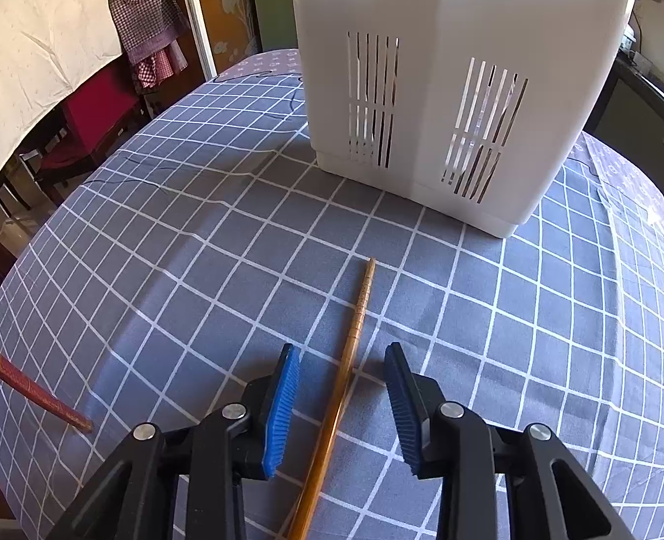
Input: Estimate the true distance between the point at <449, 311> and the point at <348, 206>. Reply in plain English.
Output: Approximately 8.2 cm.
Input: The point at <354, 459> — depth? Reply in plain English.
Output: Estimated at 10.5 cm.
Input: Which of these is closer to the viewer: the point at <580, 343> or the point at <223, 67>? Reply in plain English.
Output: The point at <580, 343> is nearer the lens.
